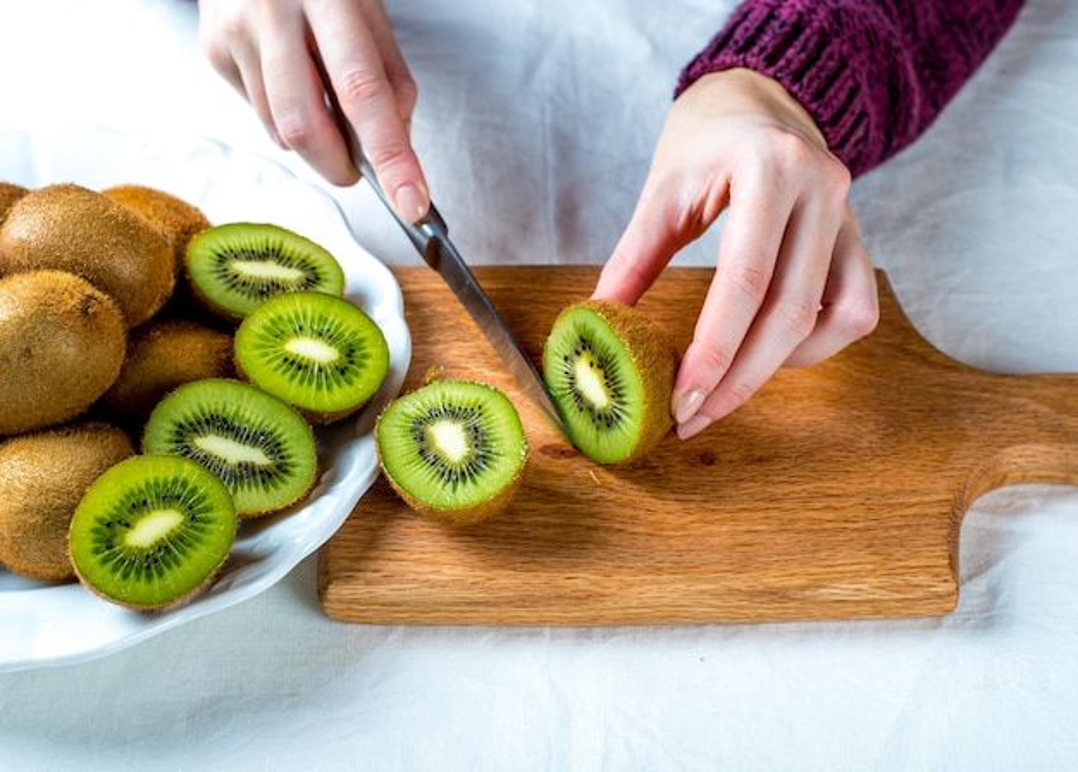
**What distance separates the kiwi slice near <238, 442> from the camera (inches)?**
23.3 inches

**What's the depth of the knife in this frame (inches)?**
24.7 inches

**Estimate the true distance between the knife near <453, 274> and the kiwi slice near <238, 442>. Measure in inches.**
3.7 inches

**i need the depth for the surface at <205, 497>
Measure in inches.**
22.2 inches

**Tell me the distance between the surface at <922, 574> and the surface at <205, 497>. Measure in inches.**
9.2 inches

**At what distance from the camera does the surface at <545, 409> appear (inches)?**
25.1 inches

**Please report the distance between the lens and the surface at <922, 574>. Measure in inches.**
23.9 inches

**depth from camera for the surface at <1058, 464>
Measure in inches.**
25.7 inches

